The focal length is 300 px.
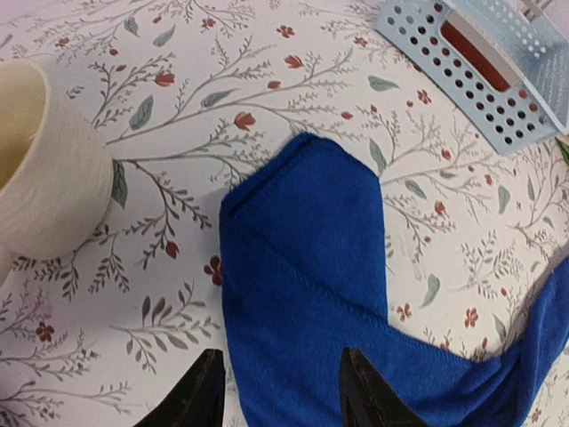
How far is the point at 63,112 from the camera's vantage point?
114 millimetres

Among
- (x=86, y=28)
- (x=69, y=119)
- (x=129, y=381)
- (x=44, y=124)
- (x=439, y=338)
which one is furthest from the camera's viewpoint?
(x=86, y=28)

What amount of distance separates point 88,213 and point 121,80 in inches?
4.56

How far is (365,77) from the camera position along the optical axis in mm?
243

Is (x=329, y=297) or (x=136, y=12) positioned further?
(x=136, y=12)

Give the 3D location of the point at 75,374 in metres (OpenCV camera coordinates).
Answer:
(-0.131, 0.105, 0.141)

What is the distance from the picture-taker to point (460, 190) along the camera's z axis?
229mm

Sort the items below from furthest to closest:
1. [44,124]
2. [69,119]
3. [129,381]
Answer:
[129,381] > [69,119] > [44,124]

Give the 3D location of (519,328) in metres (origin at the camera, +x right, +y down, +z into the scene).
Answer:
(0.220, 0.110, 0.205)

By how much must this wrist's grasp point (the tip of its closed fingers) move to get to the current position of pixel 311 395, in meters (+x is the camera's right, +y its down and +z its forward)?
(0.017, 0.057, 0.060)

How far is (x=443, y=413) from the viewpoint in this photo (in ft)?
0.52

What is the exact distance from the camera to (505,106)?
8.25 inches

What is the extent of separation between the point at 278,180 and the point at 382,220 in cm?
7.4

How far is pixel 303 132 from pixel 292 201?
54mm

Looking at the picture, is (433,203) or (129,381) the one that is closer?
(129,381)

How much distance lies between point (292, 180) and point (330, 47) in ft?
0.47

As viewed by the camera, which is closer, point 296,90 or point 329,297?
point 329,297

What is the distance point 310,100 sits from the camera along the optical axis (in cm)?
22.4

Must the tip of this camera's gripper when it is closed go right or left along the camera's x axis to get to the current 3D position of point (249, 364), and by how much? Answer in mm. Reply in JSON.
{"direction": "left", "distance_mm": 19}

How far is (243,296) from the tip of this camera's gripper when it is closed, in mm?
75

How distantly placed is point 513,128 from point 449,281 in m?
0.16

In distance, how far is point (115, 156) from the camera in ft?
0.61

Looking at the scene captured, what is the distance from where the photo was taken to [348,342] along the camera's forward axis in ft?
0.55

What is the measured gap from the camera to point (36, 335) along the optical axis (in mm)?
142

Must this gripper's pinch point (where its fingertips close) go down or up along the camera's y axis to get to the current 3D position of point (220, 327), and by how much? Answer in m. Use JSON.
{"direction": "down", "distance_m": 0.019}

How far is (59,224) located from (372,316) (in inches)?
7.39

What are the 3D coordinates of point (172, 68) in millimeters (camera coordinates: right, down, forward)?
(-87, -111, 212)
